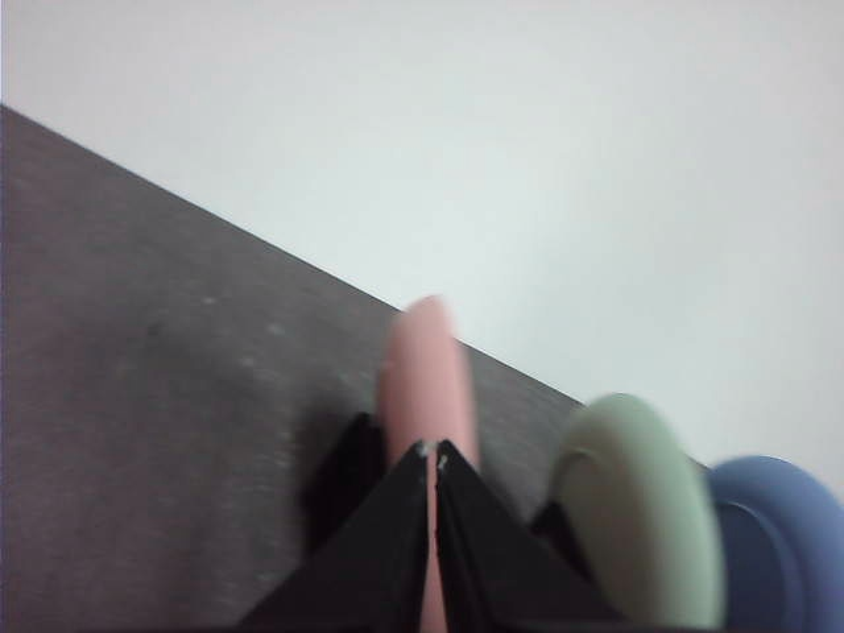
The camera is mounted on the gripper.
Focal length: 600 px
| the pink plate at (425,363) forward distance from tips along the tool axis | 6 inches |
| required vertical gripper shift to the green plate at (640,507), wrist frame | down: 6 inches |
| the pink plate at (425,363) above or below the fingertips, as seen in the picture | above |
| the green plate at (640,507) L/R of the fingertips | right |
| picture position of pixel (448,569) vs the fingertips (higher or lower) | lower |
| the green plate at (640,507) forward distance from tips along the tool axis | 7 inches |
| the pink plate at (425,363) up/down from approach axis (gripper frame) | down: 2 inches |
